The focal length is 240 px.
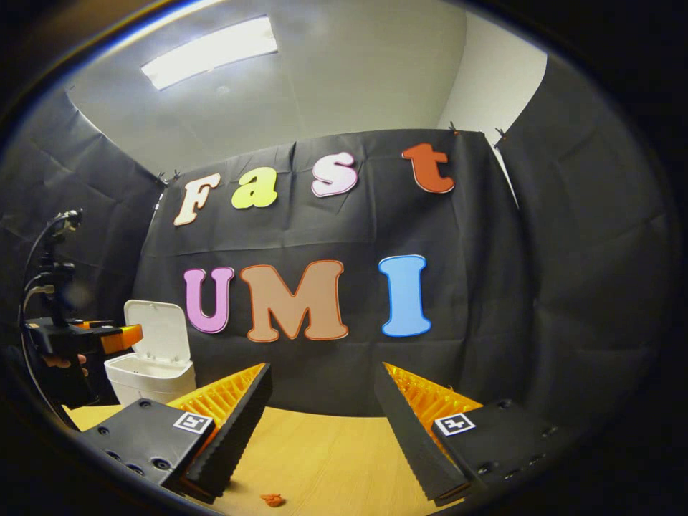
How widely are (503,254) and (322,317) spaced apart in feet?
2.069

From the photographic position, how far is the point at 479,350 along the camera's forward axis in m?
0.575

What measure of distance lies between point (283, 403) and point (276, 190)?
3.010 feet

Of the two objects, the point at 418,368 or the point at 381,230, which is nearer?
the point at 418,368

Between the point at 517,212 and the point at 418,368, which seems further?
the point at 517,212

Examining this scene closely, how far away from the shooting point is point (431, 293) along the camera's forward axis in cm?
65.1

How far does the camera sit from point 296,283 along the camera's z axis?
28.74 inches

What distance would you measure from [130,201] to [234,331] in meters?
1.056

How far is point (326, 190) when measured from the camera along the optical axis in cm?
82.8

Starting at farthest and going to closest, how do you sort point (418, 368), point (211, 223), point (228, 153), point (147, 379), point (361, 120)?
point (228, 153) > point (361, 120) > point (211, 223) > point (418, 368) > point (147, 379)

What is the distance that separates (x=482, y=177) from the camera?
0.738 metres

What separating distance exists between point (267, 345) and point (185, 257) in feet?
1.925

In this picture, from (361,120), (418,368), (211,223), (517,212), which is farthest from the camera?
(361,120)

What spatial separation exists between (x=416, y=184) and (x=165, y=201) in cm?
136.5

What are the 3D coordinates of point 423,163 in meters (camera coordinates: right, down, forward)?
(0.312, -0.414, 0.809)

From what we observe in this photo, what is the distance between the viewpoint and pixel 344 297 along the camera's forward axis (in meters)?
0.695

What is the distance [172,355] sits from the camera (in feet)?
1.424

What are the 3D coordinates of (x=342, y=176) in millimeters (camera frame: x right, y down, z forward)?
(3, -347, 840)

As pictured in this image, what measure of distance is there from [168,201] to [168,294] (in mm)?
673

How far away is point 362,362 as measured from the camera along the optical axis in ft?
2.089

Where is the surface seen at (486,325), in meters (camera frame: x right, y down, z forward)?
(0.437, 0.212, 0.594)

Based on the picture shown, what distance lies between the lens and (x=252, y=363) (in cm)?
68.7
